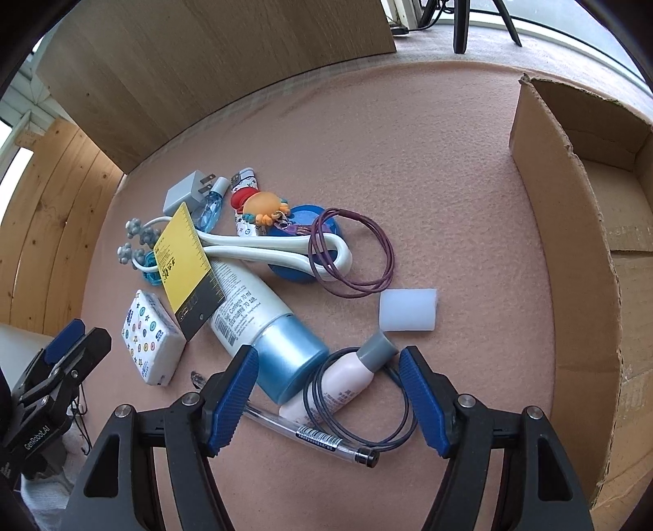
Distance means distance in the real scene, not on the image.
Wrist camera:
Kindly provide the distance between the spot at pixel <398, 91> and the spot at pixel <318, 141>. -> 0.093 m
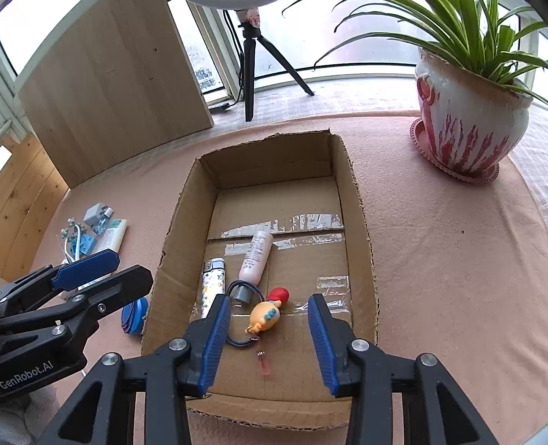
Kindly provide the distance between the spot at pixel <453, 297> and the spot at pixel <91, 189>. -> 0.731 m
